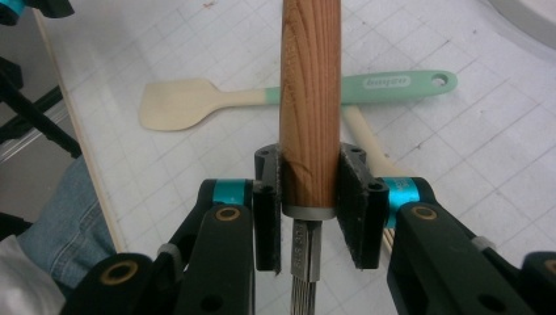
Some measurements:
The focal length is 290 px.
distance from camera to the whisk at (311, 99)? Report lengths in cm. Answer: Maybe 8.1 cm.
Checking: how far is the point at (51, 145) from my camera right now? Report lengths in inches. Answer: It's 46.4 in away.
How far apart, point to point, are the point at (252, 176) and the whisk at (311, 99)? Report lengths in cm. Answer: Roughly 10.0 cm.
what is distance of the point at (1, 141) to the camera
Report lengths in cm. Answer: I'd say 123.9 cm.
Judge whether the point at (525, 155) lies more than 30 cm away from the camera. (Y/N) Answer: N
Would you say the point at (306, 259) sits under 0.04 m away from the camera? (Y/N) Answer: N
